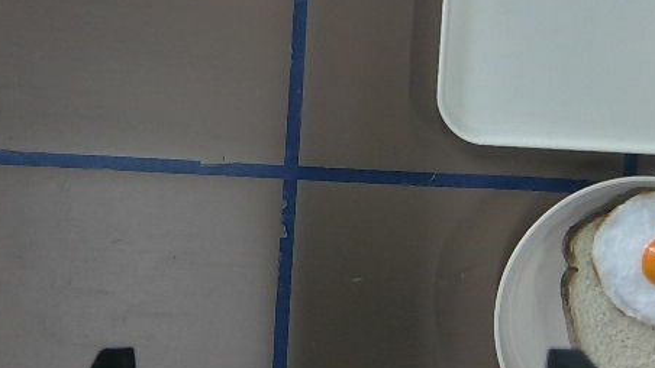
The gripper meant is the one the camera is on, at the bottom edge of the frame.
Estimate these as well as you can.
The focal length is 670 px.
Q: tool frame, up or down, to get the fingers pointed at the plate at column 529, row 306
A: Down.
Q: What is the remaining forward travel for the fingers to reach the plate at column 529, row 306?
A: Approx. 30.3 cm.
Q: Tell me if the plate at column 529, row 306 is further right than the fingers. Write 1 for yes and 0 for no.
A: 1
